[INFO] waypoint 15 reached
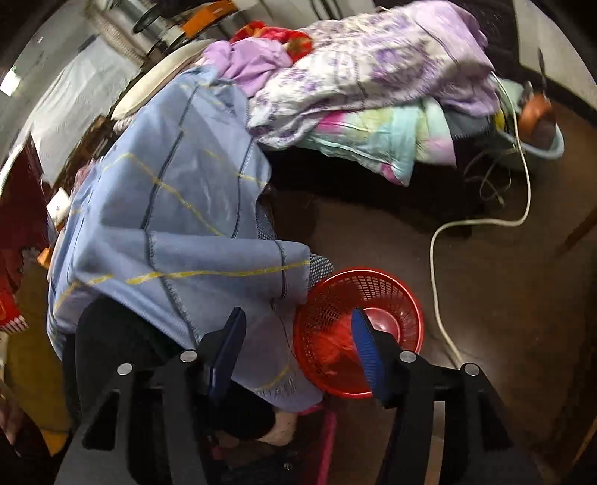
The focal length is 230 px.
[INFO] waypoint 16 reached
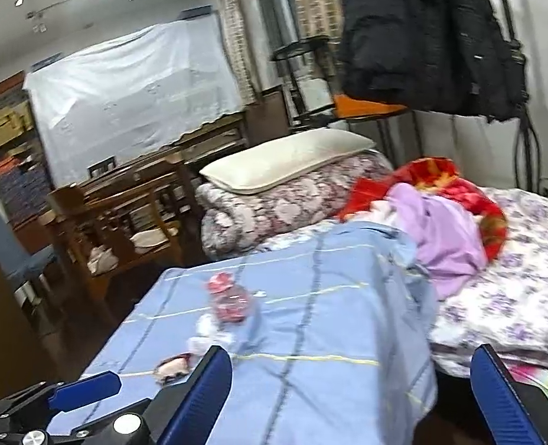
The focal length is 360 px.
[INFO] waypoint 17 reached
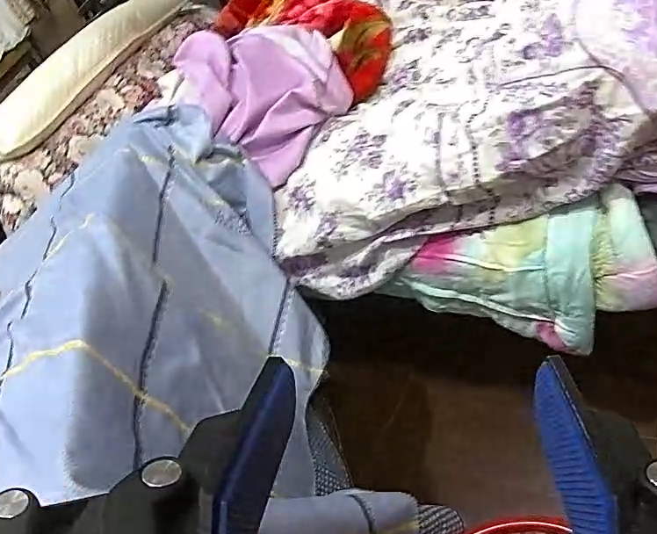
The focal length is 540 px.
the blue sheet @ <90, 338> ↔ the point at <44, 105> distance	1113 mm
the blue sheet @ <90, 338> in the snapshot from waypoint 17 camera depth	334 mm
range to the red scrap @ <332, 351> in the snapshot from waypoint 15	398 mm
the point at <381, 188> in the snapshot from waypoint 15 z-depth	600 mm
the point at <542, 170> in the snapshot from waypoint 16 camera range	1216 mm
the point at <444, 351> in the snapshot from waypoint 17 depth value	791 mm
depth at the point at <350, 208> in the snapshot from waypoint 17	521 mm
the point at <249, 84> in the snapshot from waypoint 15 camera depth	417 mm
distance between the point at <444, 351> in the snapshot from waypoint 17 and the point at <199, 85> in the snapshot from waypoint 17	520 mm
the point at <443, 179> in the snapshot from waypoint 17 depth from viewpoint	436 mm
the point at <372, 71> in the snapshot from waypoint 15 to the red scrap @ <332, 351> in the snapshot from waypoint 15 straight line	467 mm
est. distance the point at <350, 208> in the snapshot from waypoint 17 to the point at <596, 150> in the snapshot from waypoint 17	240 mm
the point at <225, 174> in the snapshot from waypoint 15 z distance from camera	382 mm
